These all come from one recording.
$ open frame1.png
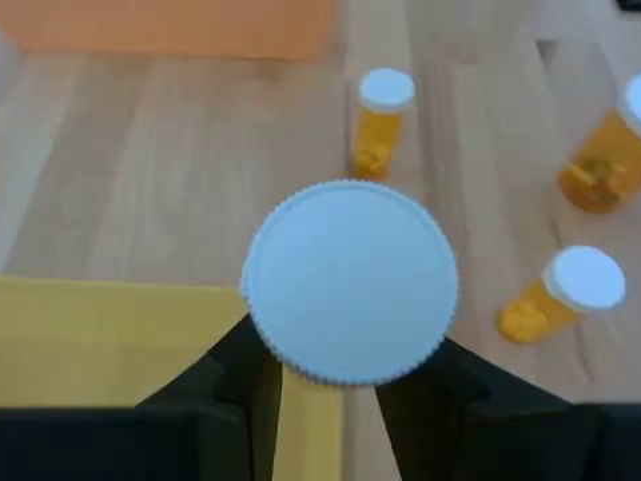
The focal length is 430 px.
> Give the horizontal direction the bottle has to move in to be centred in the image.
left
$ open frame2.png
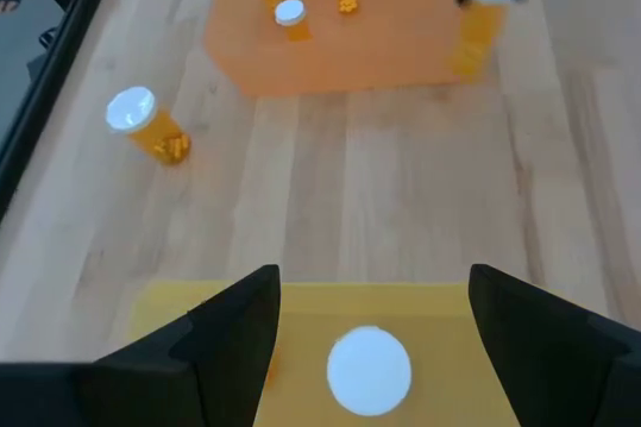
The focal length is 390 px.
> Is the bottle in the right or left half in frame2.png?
left
